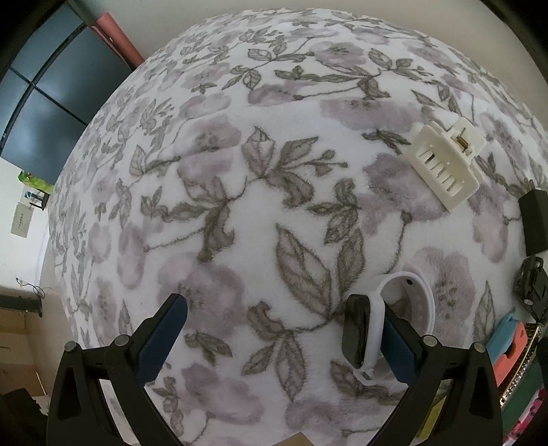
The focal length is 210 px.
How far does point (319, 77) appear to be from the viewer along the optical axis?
6.27 inches

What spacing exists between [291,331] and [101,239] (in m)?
0.23

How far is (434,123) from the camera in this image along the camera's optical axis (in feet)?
0.29

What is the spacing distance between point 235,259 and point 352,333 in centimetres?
8.5

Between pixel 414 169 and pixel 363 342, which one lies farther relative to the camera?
pixel 414 169

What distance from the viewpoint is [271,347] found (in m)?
0.12

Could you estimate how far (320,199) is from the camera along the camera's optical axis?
5.13 inches

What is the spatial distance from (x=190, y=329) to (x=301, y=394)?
0.09 meters

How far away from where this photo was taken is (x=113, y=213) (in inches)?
7.30

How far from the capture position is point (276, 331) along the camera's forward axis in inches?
4.66

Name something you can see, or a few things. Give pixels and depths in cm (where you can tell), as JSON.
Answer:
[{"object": "floral blanket", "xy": [240, 154], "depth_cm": 15.3}, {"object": "white fitness band", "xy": [410, 291]}]

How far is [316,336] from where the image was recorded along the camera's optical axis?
11.2 centimetres

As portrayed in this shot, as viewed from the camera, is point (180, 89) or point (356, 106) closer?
point (356, 106)

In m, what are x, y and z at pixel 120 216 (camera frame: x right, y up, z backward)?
(-0.163, 0.020, -0.180)

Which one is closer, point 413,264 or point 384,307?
point 384,307

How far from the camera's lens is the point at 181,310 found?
10.1cm

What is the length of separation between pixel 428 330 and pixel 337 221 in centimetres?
8.8

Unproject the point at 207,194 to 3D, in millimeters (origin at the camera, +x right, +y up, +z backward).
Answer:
(-50, 31, -153)
